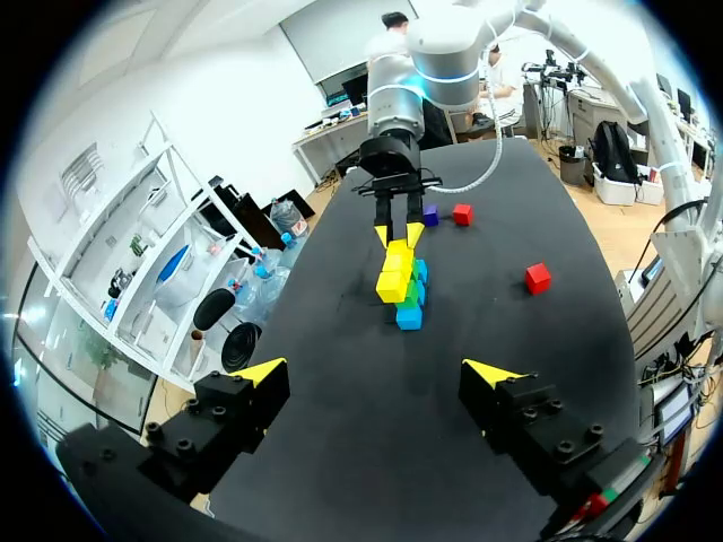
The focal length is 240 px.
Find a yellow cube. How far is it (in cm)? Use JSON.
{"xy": [390, 285], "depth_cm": 30.5}
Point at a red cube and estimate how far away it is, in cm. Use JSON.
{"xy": [538, 279], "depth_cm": 27.9}
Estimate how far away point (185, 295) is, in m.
1.128
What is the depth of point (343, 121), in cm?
223.3
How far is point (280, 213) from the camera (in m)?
2.017
